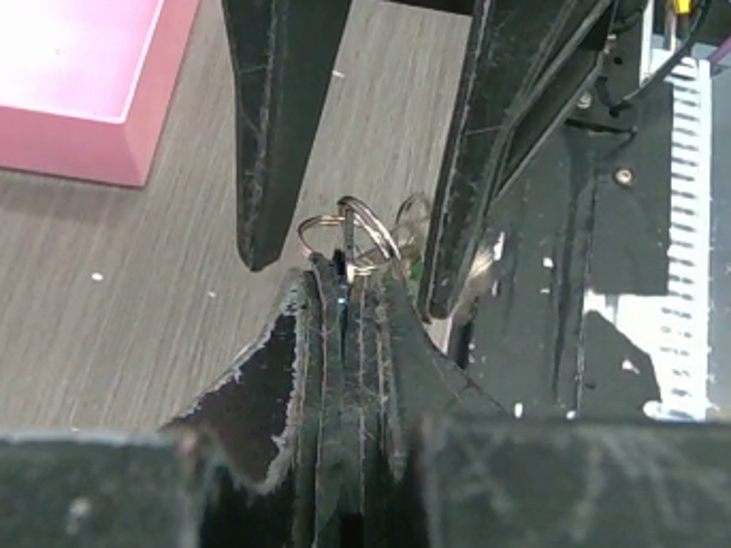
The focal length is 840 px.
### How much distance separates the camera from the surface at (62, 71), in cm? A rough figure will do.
49

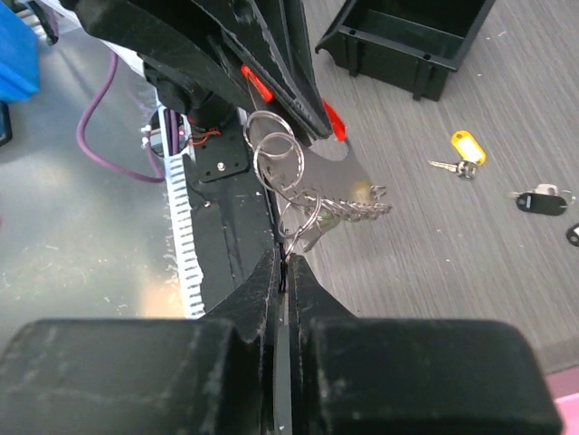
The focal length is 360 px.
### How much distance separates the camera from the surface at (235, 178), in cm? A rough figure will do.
46

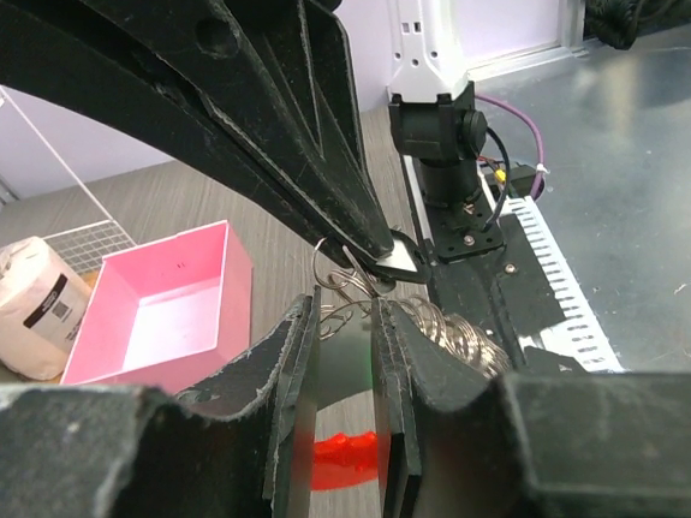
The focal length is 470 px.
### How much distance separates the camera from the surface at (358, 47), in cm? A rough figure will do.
71

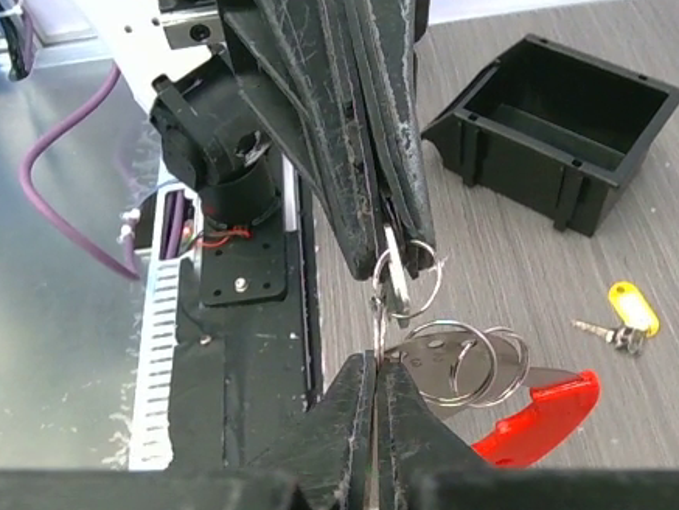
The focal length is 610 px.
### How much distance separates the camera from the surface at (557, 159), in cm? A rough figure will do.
44

